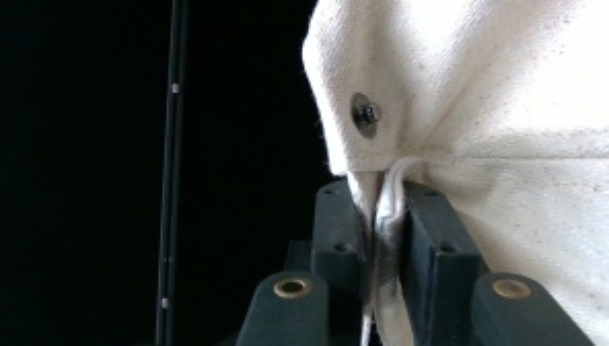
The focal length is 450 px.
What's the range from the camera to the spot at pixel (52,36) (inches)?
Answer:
43.0 inches.
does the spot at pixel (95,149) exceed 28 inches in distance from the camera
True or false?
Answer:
True.
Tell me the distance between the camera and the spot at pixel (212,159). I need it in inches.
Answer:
47.9 inches.
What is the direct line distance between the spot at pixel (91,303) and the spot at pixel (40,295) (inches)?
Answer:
4.5 inches.
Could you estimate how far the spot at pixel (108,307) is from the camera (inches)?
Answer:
45.7 inches.
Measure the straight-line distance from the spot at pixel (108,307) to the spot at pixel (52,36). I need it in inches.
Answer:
26.4 inches.
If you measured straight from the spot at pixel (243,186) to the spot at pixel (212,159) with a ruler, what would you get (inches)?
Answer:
4.3 inches.
